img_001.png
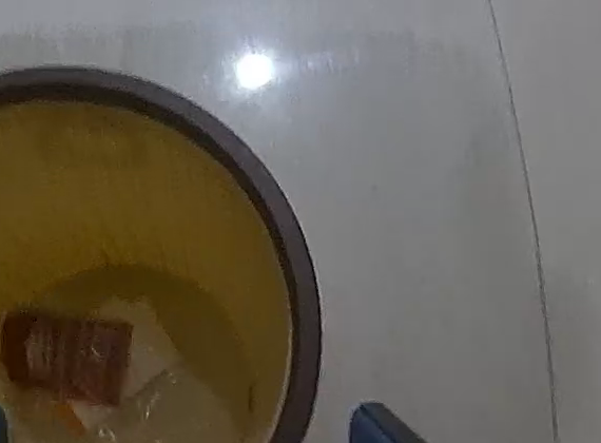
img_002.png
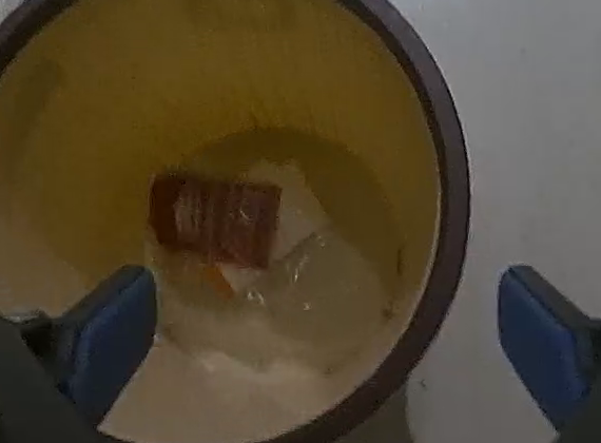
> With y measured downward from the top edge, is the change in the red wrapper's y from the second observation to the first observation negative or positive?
positive
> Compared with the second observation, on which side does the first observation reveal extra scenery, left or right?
right
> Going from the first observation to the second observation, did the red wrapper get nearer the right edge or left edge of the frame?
right edge
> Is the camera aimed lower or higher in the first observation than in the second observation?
higher
